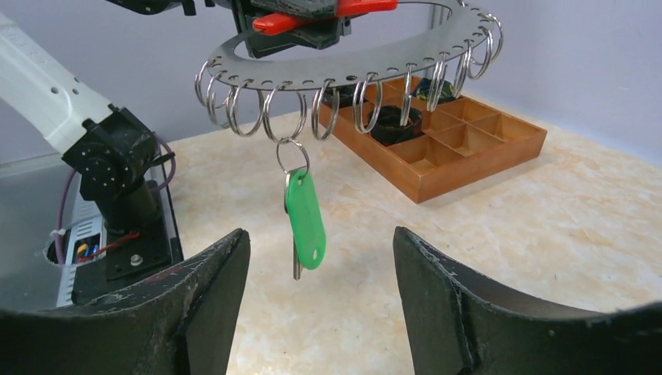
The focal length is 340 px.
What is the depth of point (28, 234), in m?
0.451
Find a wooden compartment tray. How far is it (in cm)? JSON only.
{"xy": [476, 142], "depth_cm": 56.8}
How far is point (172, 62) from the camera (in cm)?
64.9
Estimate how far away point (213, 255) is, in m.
0.108
